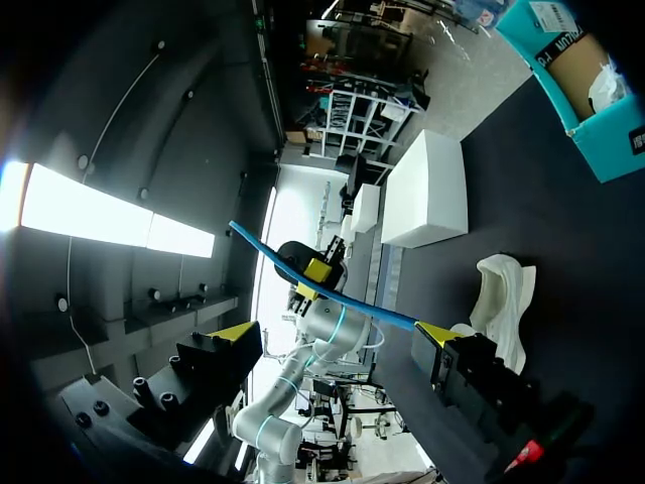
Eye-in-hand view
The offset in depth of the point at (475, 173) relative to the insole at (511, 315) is 0.23m.
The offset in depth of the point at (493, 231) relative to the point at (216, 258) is -3.69m.
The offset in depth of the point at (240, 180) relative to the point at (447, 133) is 2.71m.
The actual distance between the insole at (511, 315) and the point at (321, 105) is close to 3.70m.
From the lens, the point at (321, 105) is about 2.94m away.
